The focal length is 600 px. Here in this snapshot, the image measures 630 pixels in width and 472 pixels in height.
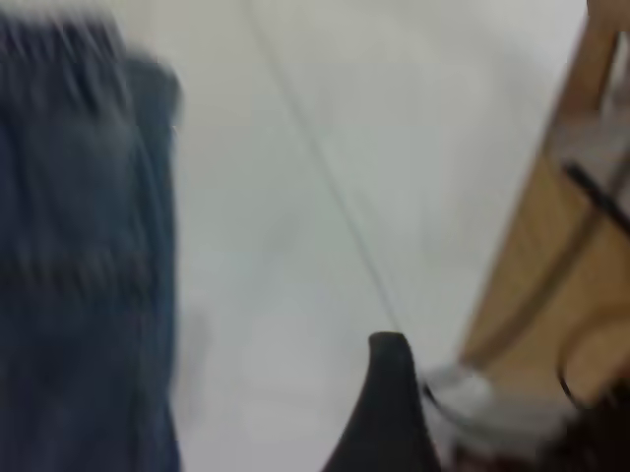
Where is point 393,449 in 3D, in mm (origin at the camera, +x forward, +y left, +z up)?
(84, -10, -29)

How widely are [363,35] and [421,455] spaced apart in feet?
1.293

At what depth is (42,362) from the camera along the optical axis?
0.309 meters

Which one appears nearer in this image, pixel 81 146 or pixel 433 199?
pixel 81 146

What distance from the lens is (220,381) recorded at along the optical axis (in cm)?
33.9

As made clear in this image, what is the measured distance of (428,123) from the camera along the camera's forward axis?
1.500ft

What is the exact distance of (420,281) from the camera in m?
0.432

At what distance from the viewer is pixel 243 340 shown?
13.78 inches

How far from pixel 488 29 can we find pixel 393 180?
0.181 m

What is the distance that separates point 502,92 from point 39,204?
371 mm

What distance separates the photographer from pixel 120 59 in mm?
339

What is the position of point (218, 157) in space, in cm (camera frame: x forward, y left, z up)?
(35.9, 6.2, 5.1)

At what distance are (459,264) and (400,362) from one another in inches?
14.01

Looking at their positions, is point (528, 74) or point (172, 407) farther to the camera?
point (528, 74)

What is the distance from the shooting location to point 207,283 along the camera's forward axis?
0.342 m

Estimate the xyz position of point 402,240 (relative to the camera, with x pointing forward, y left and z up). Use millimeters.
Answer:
(426, -57, 2)

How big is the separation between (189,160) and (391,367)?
0.266m

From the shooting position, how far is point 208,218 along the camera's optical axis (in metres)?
0.349

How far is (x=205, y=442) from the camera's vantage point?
0.333 m

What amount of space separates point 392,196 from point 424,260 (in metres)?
0.053

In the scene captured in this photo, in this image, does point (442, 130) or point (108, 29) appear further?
point (442, 130)
